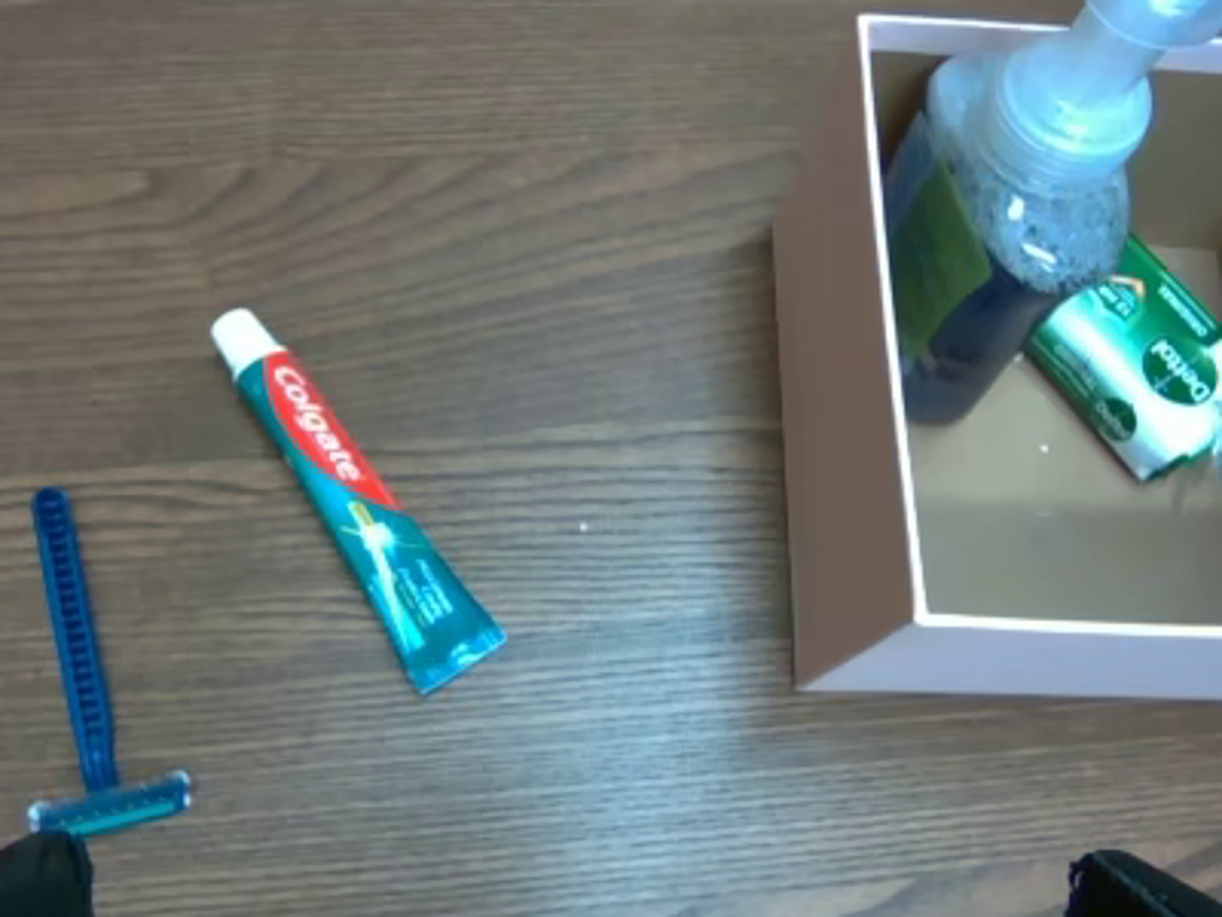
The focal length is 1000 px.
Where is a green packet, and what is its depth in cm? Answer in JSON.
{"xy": [1162, 377], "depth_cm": 33.9}
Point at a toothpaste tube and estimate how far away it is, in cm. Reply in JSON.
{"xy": [447, 634], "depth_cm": 31.5}
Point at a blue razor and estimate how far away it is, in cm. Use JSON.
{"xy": [114, 808], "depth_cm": 29.8}
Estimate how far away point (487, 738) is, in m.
0.317
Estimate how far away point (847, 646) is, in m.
0.282
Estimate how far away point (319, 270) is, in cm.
36.7
